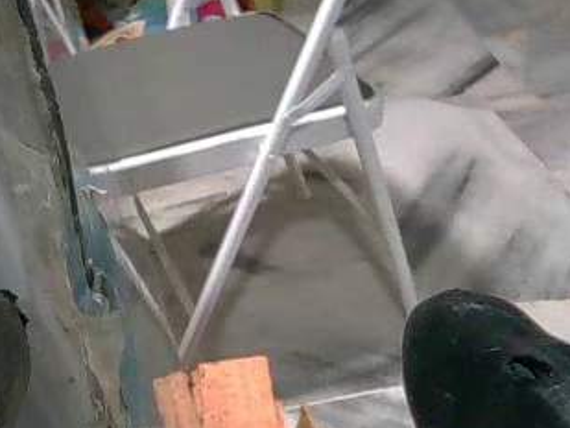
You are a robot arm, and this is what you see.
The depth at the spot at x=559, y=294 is 119 cm.
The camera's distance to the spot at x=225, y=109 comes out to 93 cm.
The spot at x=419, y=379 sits 10 cm from the camera.
